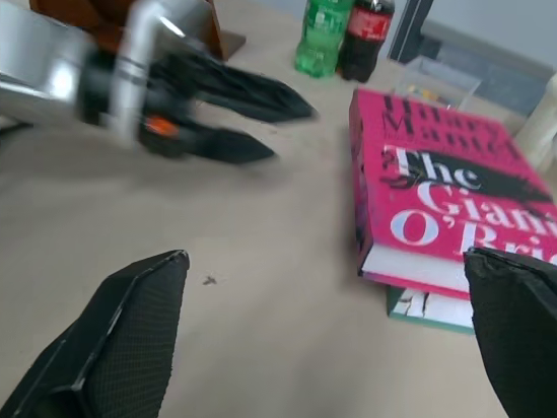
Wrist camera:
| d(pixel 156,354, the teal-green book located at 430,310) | 23.4 cm. |
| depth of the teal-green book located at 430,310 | 27.0 cm. |
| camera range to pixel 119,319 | 6.6 cm. |
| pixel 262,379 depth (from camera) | 21.5 cm. |
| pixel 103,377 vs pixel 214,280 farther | Pixel 214,280. |
